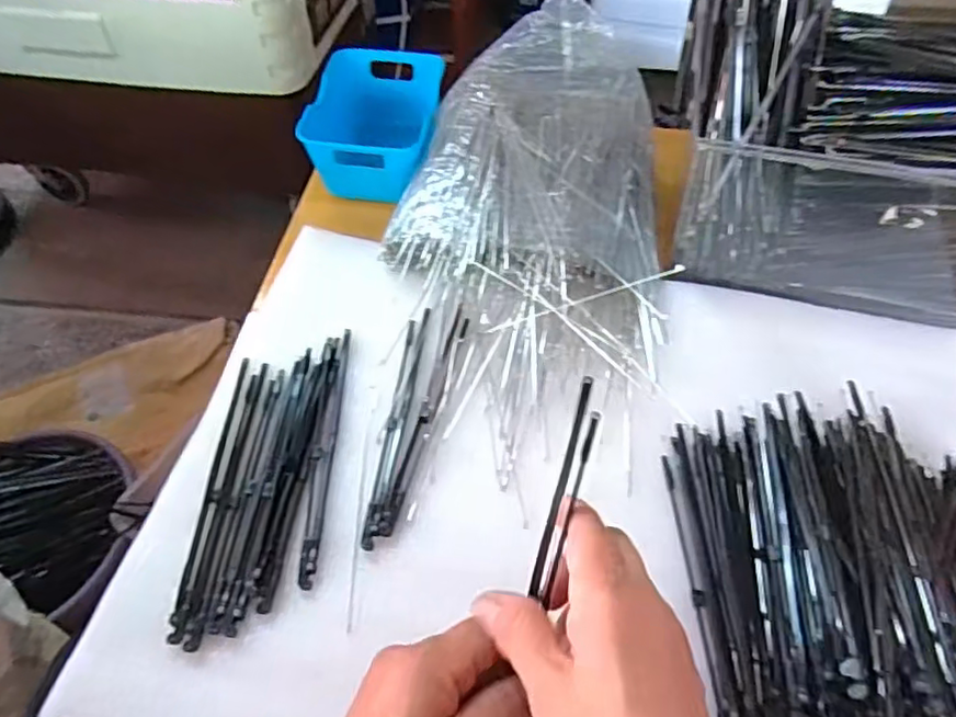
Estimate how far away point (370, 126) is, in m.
0.591
